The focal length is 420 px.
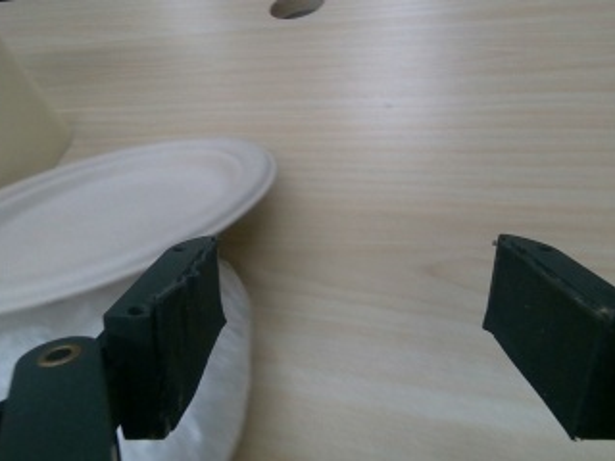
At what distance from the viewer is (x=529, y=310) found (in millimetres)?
83

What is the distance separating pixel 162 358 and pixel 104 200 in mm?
197

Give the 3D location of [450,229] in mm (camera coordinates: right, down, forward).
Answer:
(70, 0, 203)

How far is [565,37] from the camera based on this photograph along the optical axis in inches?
10.75

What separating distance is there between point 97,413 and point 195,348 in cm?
3.1

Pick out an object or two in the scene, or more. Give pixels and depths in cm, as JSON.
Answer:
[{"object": "plate", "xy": [83, 225], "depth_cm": 22.6}]

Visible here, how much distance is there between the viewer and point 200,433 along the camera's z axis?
143mm

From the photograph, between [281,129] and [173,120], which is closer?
[281,129]

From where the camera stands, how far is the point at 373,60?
298mm

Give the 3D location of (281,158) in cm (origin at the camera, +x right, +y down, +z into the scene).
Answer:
(-1.6, -4.4, 25.6)

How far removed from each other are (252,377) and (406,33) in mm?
267

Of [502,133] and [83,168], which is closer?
[502,133]

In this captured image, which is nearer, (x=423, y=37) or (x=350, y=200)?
(x=350, y=200)

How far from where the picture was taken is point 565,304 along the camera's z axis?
7.2cm

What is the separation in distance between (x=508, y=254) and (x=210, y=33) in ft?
1.165

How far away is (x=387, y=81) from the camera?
281 mm

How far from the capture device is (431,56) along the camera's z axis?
0.945 feet

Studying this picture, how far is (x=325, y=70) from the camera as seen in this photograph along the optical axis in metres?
0.301
